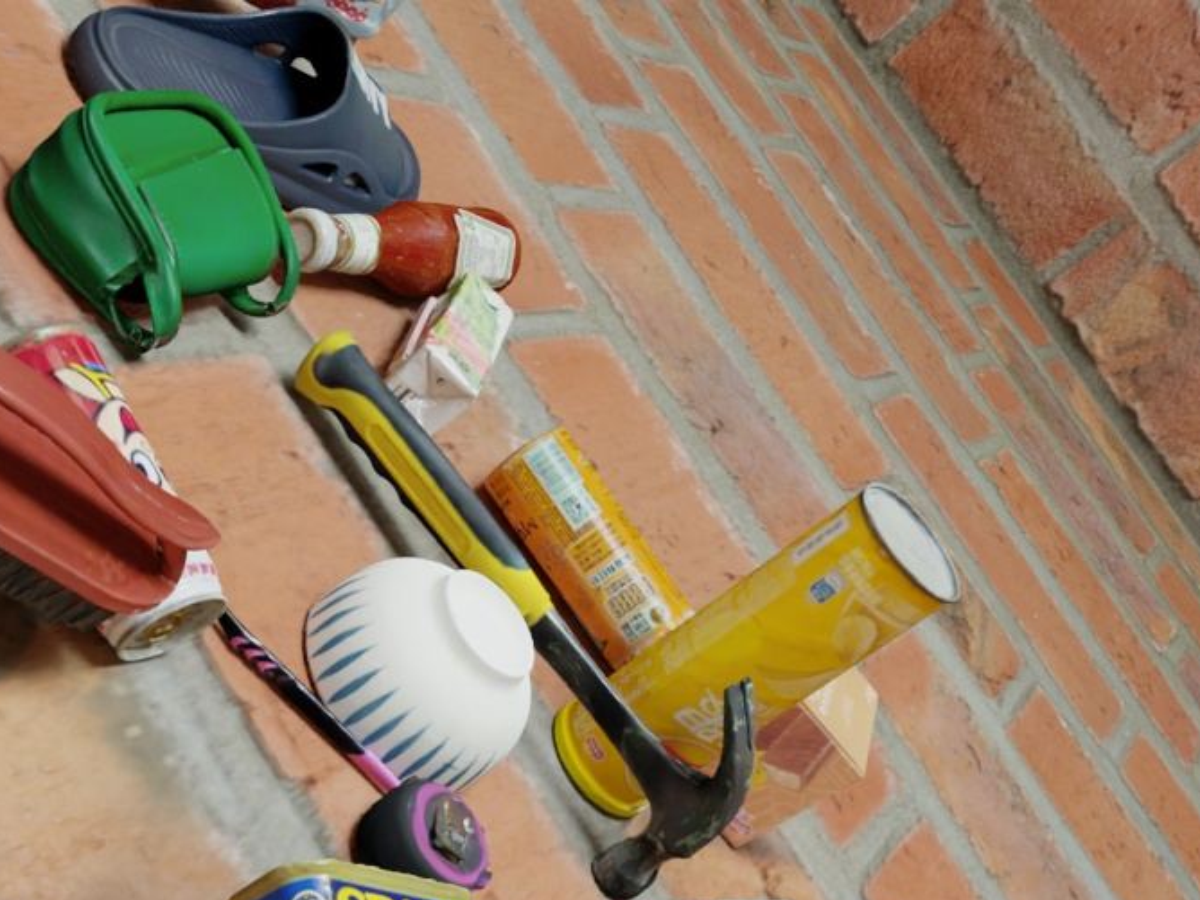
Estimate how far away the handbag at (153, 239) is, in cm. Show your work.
Edges: (77, 107), (275, 314)
Actual size parallel to the image plane ~ 14.1 cm
Size in pixels = sqrt((275 - 77)**2 + (314 - 107)**2) = 286 px
Focal length ~ 1650 px
Distance from the camera = focal length * actual size / size in pixels = 1650 * 14.1 / 286 = 81.3 cm
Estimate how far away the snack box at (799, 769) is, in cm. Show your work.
Edges: (722, 835), (873, 740)
Actual size parallel to the image plane ~ 10.3 cm
Size in pixels = sqrt((873 - 722)**2 + (835 - 740)**2) = 178 px
Distance from the camera = focal length * actual size / size in pixels = 1650 * 10.3 / 178 = 95.5 cm
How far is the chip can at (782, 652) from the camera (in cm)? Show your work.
Edges: (575, 790), (933, 532)
Actual size parallel to the image plane ~ 22.4 cm
Size in pixels = sqrt((933 - 575)**2 + (790 - 532)**2) = 441 px
Distance from the camera = focal length * actual size / size in pixels = 1650 * 22.4 / 441 = 83.8 cm
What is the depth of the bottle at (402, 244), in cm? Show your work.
Edges: (296, 248), (520, 248)
Actual size parallel to the image plane ~ 13.4 cm
Size in pixels = 520 - 296 = 224 px
Distance from the camera = focal length * actual size / size in pixels = 1650 * 13.4 / 224 = 98.7 cm
